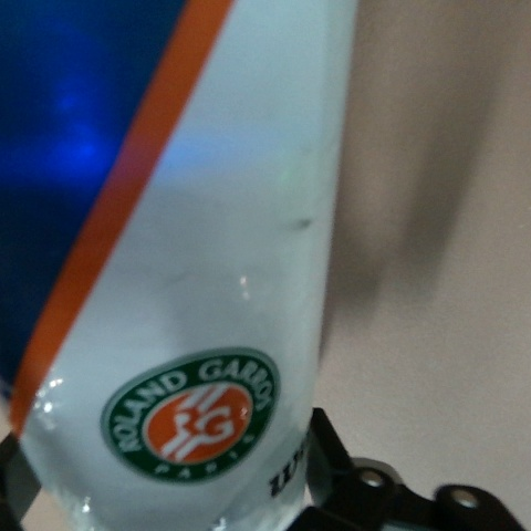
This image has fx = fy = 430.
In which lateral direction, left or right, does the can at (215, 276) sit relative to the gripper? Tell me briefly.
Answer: The can at (215, 276)? right.
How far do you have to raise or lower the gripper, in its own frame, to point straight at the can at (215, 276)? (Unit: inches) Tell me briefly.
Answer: That's 2.7 in up, gripper frame.
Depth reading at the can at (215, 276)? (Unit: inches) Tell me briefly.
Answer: The can at (215, 276) sits about 2.6 in away.
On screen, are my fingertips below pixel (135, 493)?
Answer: No.
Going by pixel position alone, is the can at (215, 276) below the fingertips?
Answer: No.
